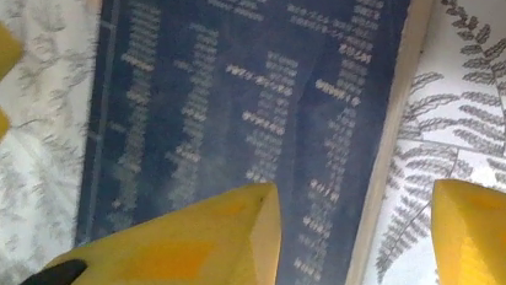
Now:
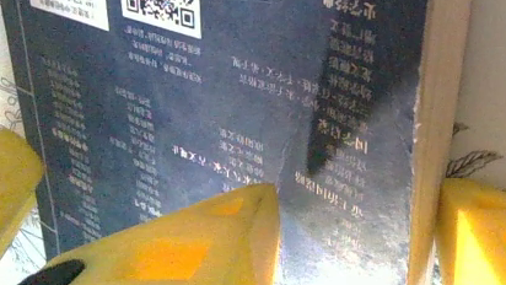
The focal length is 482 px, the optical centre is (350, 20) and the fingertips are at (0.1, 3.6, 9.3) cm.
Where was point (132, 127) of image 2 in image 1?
[196, 52]
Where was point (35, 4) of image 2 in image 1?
out of view
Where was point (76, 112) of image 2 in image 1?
[150, 41]
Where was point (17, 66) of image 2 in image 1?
[106, 6]
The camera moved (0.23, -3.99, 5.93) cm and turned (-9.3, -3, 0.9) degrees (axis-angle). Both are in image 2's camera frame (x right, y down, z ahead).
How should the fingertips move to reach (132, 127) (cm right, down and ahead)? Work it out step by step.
In image 1: (196, 52)
Lens distortion: small
With the camera's turn undone = (196, 52) rotated by (9.3, 3, -0.9) degrees = (223, -24)
Disparity in y = -24 - 127 = -151 px
Pixels from centre = -24 - 20 = -44 px
Depth = (focal length * move down - pixels from centre * move ahead) / disparity = (482 * (-3.99) - (-44) * 5.93) / (-151) = (-1923.18 - (-260.92)) / (-151) = -1662.26 / (-151) = 11.0 cm
Right of the camera = (x - centre x) * depth / focal length = (132 - 350) * 11.0 / 482 = -5.0 cm
Down from the camera = (y - centre y) * depth / focal length = (127 - 20) * 11.0 / 482 = 2.4 cm
From the fingertips = (right, down, depth) - fingertips = (-5.0, 2.4, 11.0) - (0.1, 3.6, 9.3) = (-5.1, -1.2, 1.7) cm
Would closing now pinch that exact spot? no
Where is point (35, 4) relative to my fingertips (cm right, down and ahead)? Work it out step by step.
In image 1: out of view, so can't triangulate
Depth by eye ≈ 12.6 cm
Right of the camera ≈ -8.4 cm
Down from the camera ≈ -0.4 cm
From the fingertips = (right, down, depth) - fingertips = (-8.4, -0.4, 12.6) - (0.1, 3.6, 9.3) = (-8.5, -4.0, 3.3) cm
Would closing now pinch that exact spot? no
